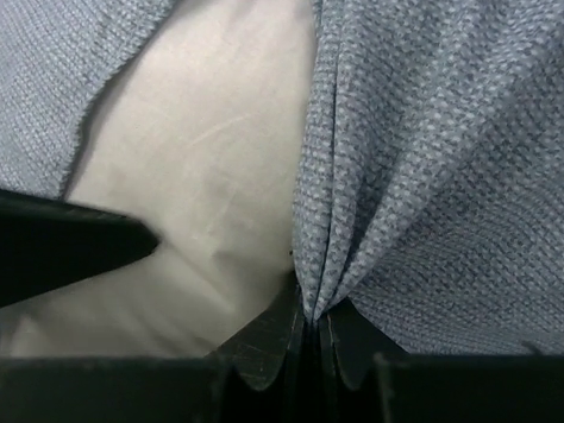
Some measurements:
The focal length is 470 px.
Q: How far does the pillowcase @ (507, 147) lie from the point of view of this shot? A rough figure will do.
A: 10 centimetres
Q: How far does the spot at pixel (173, 190) lie from the point of view of this shot? A rough figure will do.
A: 13 centimetres
Q: How far does the spot at pixel (345, 182) lie from the point of view of this shot? A rough figure will do.
A: 10 centimetres
Q: How far does the spot at pixel (137, 17) lie from the point of view of this shot? A rough figure will do.
A: 13 centimetres
Q: How far does the spot at pixel (130, 50) lie from the point of view of this shot? A rough figure will do.
A: 13 centimetres
Q: How far does the spot at pixel (47, 203) lie from the point of view of this shot? A rough figure will do.
A: 13 centimetres
Q: please estimate depth for the spot at pixel (248, 332)
A rough figure will do.
A: 9 centimetres
Q: At what distance from the camera does the spot at pixel (364, 138) appear? A rough figure will do.
A: 10 centimetres
